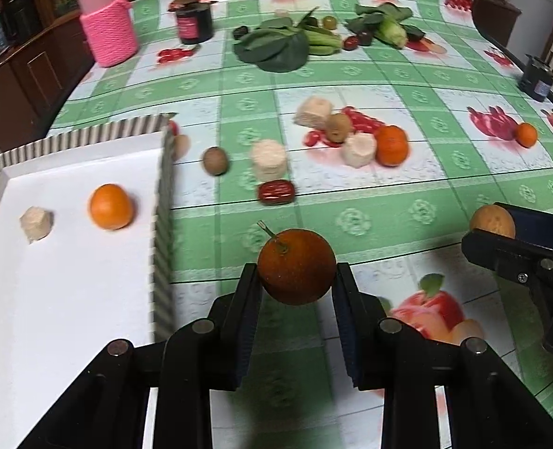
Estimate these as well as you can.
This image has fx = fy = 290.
How much distance separates the camera from the red date near (276,192)? Answer in a sentence. In camera coordinates, the red date near (276,192) has a depth of 19.8 centimeters.
How much distance separates the camera from the kiwi near (215,160)? Answer in a sentence. In camera coordinates, the kiwi near (215,160) has a depth of 21.3 centimeters.
How much distance separates the camera from the big orange near (392,145)? Answer in a sentence. In camera coordinates, the big orange near (392,145) has a depth of 20.3 centimeters.
How much distance separates the camera from the white tray near (61,265)? Answer in a sentence. In camera coordinates, the white tray near (61,265) has a depth of 18.1 centimeters.
How much distance separates the camera from the surface at (243,317)? Answer in a sentence. In camera coordinates, the surface at (243,317) has a depth of 8.8 centimeters.
